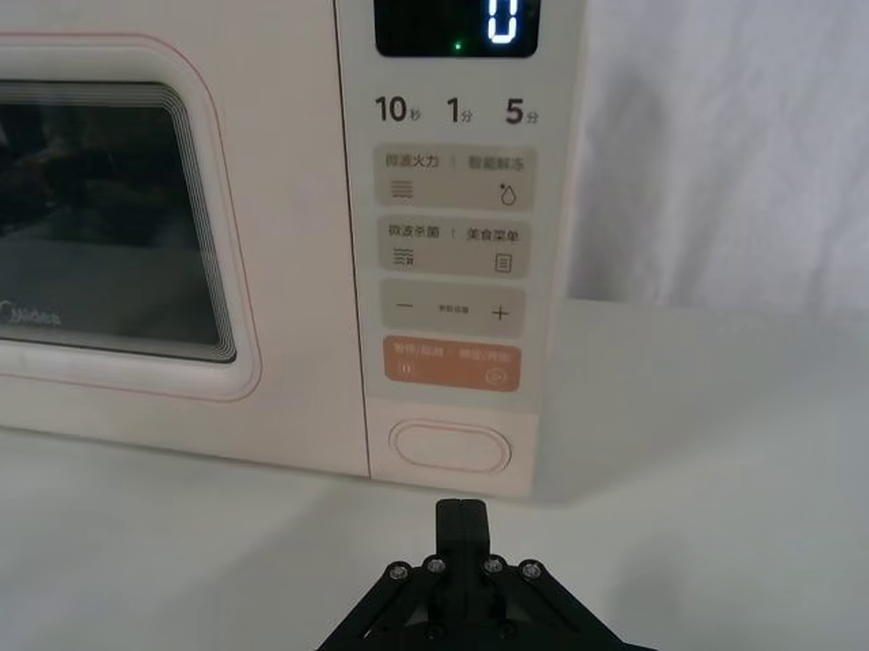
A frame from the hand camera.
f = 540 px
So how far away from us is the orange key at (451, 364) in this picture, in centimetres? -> Around 22.9cm.
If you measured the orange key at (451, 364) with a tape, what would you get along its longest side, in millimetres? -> I'd put the orange key at (451, 364) at 59mm.
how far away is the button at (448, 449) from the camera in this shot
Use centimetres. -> Maybe 25.2cm.
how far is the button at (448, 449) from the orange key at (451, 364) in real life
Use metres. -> Estimated: 0.048m.
